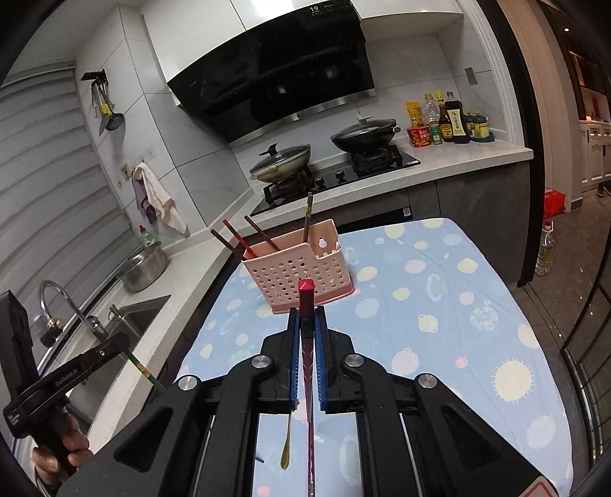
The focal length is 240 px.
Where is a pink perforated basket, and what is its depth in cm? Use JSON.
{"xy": [298, 270], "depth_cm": 43.6}
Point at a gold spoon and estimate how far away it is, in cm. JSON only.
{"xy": [285, 447], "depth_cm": 24.6}
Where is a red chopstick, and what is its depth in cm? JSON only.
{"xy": [306, 294], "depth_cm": 10.5}
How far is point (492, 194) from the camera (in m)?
0.713
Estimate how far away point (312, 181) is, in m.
1.109
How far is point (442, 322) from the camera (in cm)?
32.5
